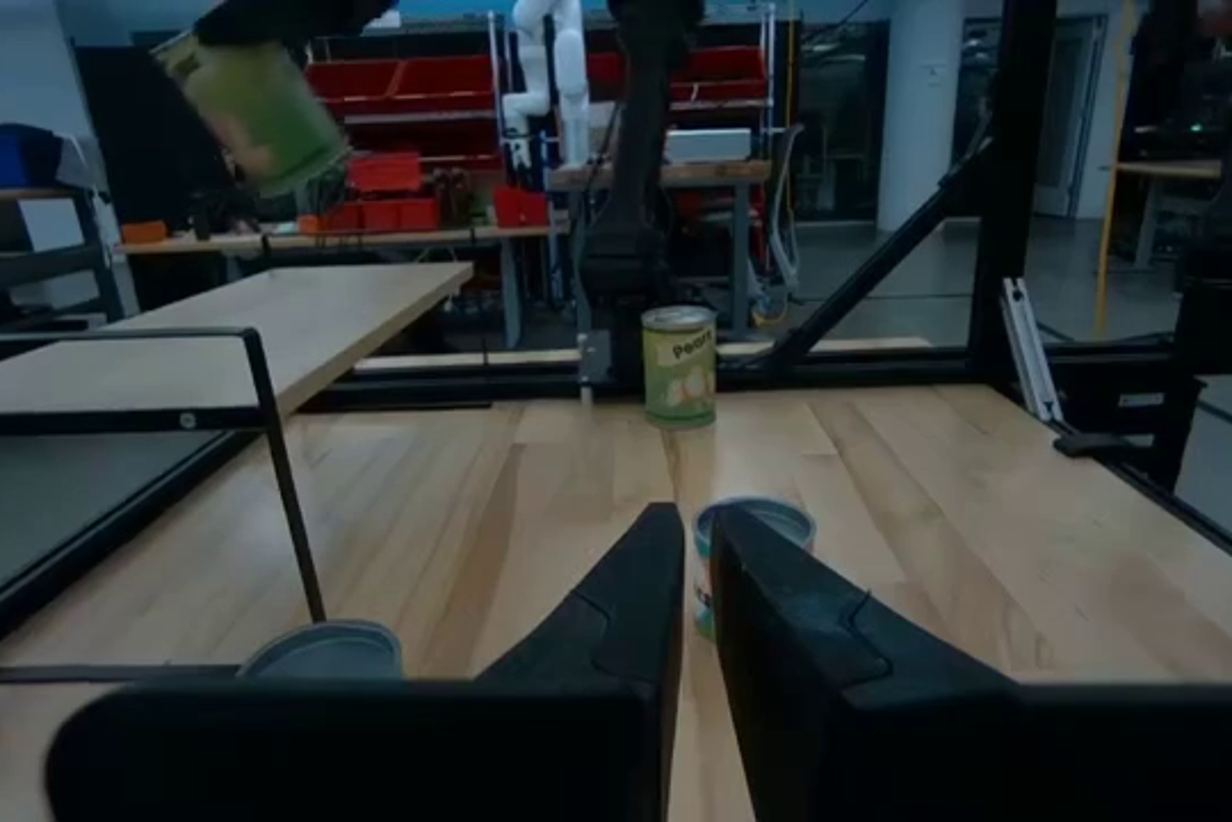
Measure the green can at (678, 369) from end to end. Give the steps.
Physical size ≈ 10.9 cm
Opposite edges: (678, 307), (678, 428)
Size in the image = 428 - 307 = 121 px
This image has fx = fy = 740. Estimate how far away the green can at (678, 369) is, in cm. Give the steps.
Depth = focal length * physical size / size in the image = 740 * 10.9 / 121 = 66.7 cm
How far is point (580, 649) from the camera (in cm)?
6.4
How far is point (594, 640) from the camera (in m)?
0.066
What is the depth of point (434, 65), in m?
4.055
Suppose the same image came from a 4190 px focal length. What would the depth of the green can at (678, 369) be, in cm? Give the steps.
Depth = focal length * physical size / size in the image = 4190 * 10.9 / 121 = 377.4 cm
